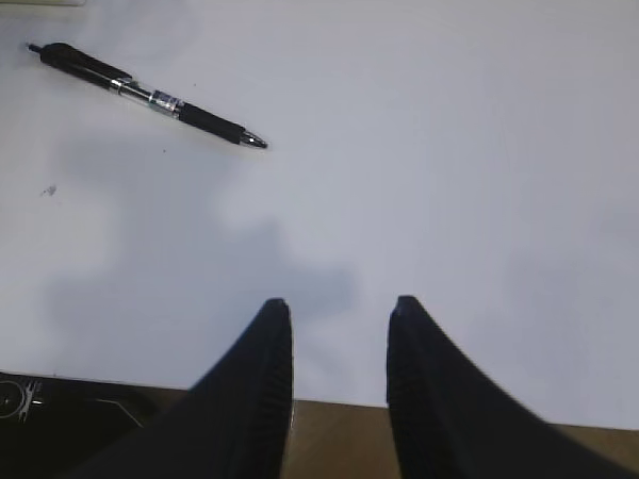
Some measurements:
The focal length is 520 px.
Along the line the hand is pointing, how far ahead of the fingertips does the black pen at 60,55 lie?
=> 0.216 meters
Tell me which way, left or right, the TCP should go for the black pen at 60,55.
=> left
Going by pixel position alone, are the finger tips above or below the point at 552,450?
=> above
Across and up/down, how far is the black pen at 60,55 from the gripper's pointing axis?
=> 0.155 meters to the left, 0.025 meters up
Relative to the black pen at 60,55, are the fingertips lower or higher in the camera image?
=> lower
